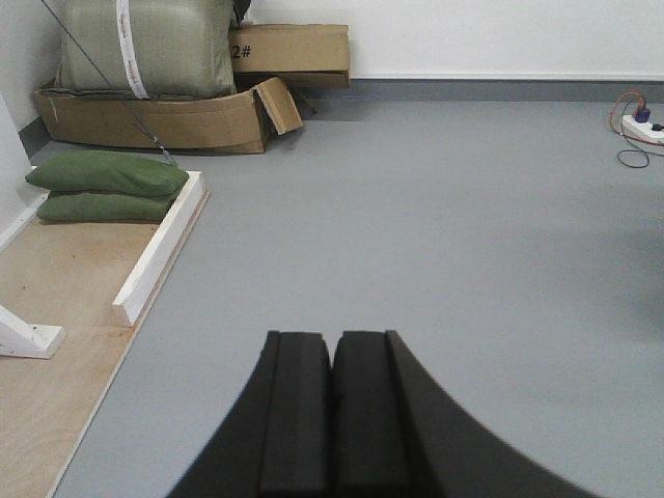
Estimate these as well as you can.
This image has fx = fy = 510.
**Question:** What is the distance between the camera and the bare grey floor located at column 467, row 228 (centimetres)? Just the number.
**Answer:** 166.4

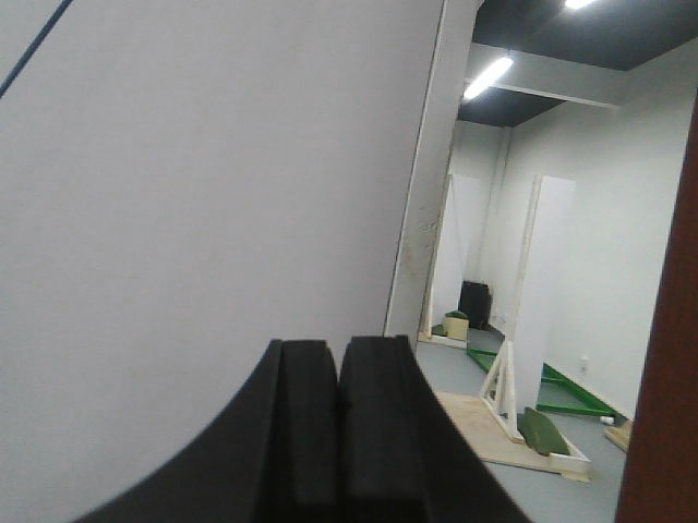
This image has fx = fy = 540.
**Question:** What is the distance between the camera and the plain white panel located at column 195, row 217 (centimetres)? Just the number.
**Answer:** 47.8

